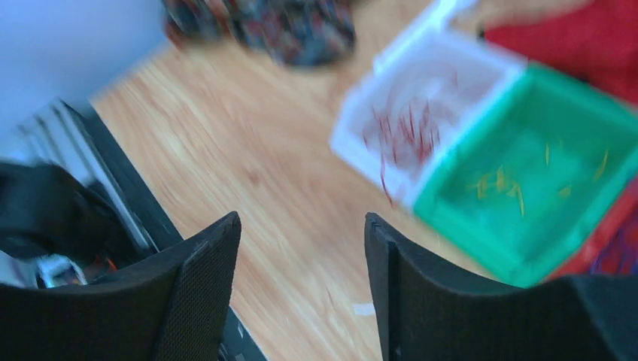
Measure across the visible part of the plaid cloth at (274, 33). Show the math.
True span ≈ 30.1 cm
Opposite edges: (167, 33), (353, 33)
Apparent span = 353 - 167 = 186 px
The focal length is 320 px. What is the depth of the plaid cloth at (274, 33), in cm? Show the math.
Distance = focal length * true span / apparent span = 320 * 30.1 / 186 = 51.8 cm
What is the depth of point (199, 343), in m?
0.10
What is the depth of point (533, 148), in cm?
36.0
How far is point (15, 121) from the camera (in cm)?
54.2
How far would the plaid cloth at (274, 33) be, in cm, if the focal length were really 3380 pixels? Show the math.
Distance = focal length * true span / apparent span = 3380 * 30.1 / 186 = 547.0 cm
